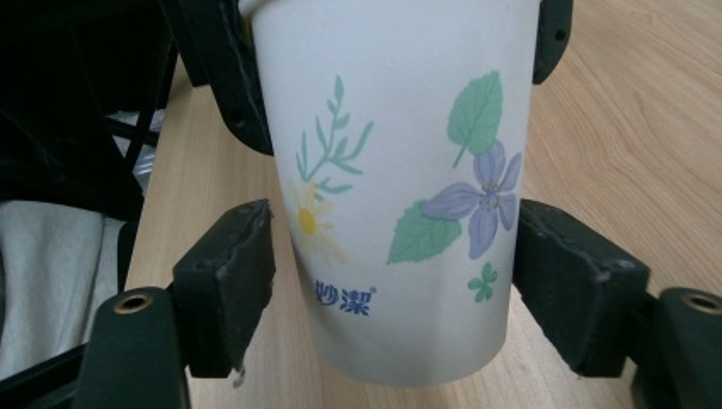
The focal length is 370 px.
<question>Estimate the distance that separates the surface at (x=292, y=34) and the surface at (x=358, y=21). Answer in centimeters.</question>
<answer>1.3 centimeters.</answer>
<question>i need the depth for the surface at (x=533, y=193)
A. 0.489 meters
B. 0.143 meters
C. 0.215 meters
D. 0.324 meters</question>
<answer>C. 0.215 meters</answer>
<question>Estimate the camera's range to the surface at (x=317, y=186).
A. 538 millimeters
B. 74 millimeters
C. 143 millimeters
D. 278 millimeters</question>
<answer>B. 74 millimeters</answer>
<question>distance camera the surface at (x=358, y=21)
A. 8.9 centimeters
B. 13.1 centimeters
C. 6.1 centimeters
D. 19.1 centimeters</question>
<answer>C. 6.1 centimeters</answer>
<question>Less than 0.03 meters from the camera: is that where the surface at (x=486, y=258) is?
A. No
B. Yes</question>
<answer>A. No</answer>
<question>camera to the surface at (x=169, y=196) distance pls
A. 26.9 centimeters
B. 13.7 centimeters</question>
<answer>A. 26.9 centimeters</answer>
